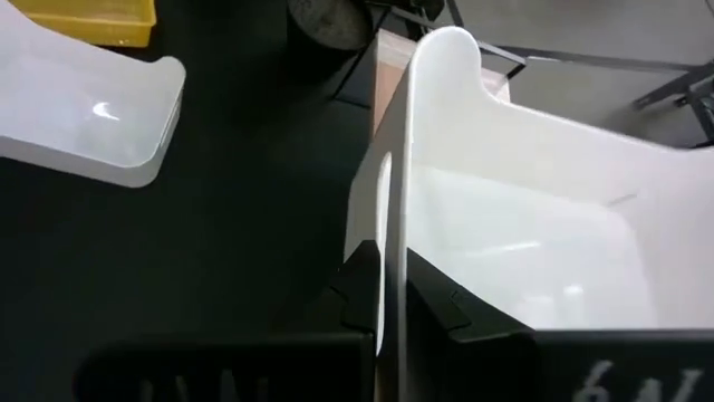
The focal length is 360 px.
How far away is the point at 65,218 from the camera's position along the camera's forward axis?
1.261 feet

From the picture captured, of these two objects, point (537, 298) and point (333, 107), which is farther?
point (333, 107)

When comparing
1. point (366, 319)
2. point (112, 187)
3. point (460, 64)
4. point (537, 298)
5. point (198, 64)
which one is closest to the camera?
point (366, 319)

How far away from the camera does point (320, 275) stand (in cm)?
47.1

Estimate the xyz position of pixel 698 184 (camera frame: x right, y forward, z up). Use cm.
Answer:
(20.0, 20.9, 1.0)

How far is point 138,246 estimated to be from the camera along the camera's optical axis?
0.403 m

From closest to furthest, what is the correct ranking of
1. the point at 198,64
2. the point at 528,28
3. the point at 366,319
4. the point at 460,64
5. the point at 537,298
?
the point at 366,319, the point at 460,64, the point at 537,298, the point at 198,64, the point at 528,28

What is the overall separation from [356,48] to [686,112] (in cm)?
341.1

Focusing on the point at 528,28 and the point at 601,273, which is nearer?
the point at 601,273

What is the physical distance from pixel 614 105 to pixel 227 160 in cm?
276.7

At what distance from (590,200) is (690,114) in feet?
11.587

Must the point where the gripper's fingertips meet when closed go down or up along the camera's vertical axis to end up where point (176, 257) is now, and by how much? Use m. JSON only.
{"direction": "down", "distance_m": 0.045}

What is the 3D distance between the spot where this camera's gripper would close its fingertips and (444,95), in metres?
0.100

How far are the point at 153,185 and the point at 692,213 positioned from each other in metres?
0.484

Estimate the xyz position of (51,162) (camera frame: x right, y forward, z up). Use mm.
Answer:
(-315, 380, 41)

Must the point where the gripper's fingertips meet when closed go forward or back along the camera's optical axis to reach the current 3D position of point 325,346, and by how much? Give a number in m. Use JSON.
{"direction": "back", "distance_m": 0.073}

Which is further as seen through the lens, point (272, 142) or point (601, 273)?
point (272, 142)

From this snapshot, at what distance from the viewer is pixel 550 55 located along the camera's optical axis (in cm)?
231.6

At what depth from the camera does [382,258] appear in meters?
0.096

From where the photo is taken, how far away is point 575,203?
227mm

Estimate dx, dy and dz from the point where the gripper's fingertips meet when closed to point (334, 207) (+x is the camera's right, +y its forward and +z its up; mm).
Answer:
(-36, 398, 11)

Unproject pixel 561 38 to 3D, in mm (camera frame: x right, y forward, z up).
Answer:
(1401, 2429, 1090)

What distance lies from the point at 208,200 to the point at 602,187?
0.399m

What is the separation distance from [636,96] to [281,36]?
2935mm

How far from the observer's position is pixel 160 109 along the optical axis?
380 millimetres

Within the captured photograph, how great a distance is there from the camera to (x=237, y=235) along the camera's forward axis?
0.447 meters

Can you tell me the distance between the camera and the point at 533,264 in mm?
202
